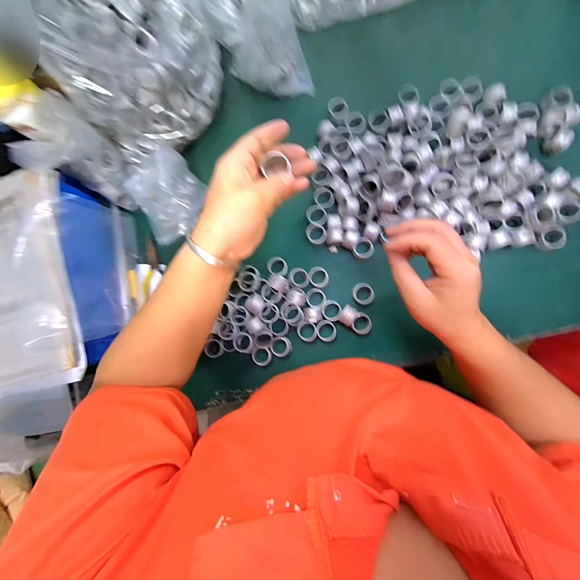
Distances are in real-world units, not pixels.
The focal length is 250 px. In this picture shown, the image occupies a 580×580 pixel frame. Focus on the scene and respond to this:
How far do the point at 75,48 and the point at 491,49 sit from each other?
0.568 metres

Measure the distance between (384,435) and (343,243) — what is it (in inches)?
9.61

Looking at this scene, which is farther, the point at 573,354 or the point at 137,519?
the point at 573,354

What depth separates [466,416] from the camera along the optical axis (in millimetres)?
228

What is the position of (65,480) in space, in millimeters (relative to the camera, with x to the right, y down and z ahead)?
(-143, 121, 156)

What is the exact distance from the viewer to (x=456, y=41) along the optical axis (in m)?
0.388

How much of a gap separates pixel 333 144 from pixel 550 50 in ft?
1.165

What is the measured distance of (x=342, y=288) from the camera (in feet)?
1.227

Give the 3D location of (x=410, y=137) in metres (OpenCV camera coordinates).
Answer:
(0.173, -0.218, 0.352)

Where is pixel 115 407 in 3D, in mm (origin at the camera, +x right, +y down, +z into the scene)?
(-142, 96, 200)

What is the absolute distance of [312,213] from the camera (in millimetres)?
370

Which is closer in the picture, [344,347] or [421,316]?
[421,316]

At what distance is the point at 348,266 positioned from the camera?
37.8 centimetres

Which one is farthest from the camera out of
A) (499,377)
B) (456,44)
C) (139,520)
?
(456,44)

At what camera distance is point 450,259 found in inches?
8.27

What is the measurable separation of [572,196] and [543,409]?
0.278 m

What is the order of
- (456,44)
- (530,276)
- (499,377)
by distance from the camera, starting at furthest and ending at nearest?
(456,44) → (530,276) → (499,377)

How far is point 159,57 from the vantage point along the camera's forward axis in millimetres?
270

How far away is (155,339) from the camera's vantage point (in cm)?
23.4

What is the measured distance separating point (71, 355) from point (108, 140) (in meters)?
0.308

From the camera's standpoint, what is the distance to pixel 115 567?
0.118 meters

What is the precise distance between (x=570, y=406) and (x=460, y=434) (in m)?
0.129

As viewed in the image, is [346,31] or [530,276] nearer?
[530,276]
